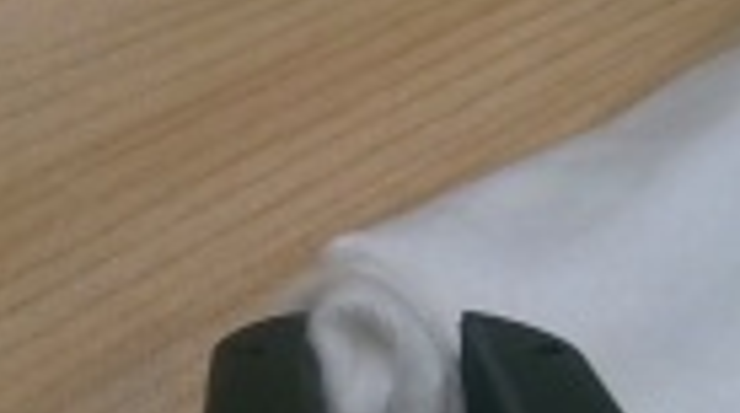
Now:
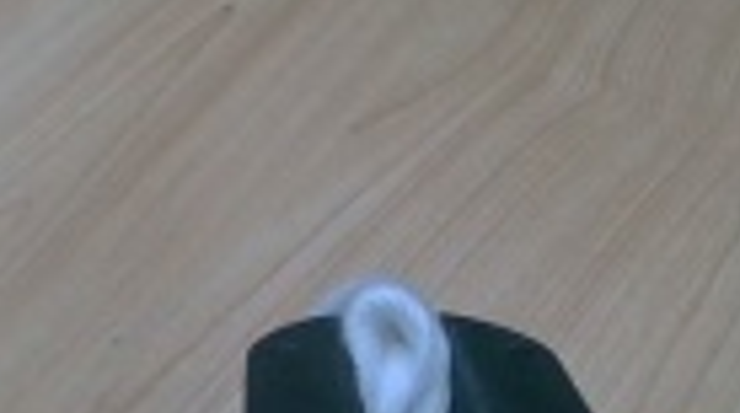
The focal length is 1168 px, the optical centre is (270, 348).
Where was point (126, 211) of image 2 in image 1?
out of view
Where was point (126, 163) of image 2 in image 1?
out of view
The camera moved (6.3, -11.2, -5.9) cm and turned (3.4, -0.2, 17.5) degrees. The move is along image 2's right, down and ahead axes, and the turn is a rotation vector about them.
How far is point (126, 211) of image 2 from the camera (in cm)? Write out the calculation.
In image 1: out of view, so can't triangulate
Estimated depth ≈ 29.2 cm
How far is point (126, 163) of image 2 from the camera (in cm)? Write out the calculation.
In image 1: out of view, so can't triangulate
Estimated depth ≈ 30.2 cm
